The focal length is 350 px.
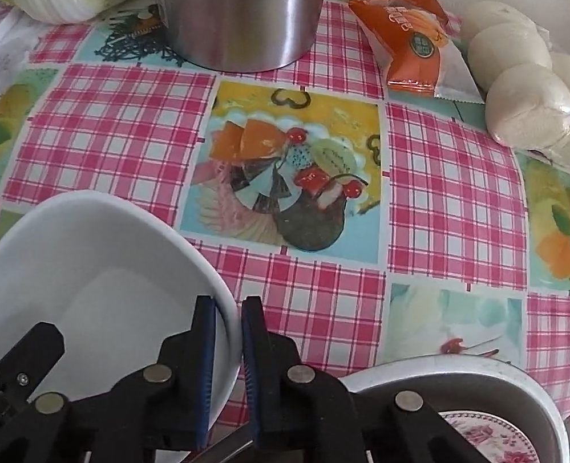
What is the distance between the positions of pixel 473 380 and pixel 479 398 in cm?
1.2

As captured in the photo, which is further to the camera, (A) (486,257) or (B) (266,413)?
(A) (486,257)

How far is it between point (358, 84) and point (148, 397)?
0.244 meters

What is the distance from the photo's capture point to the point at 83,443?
0.192 feet

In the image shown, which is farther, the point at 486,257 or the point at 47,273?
the point at 486,257

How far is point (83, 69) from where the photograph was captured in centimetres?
21.5

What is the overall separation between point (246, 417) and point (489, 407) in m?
0.120

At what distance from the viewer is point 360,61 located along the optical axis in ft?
0.830

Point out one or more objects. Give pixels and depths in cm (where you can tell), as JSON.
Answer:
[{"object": "bowl", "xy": [102, 285], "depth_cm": 16.3}, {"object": "basin", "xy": [519, 393]}]

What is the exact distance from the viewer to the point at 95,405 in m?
0.065

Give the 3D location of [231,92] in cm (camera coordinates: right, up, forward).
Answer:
(-3.5, 9.5, 22.5)

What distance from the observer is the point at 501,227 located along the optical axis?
222mm

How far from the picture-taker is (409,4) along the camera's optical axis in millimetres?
244

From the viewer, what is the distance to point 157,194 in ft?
0.625

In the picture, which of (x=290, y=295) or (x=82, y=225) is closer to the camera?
(x=82, y=225)

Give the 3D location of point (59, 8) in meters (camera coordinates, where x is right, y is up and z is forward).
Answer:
(-0.166, 0.174, 0.187)

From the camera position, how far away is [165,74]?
22.3 centimetres

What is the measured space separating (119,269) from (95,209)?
0.174 feet
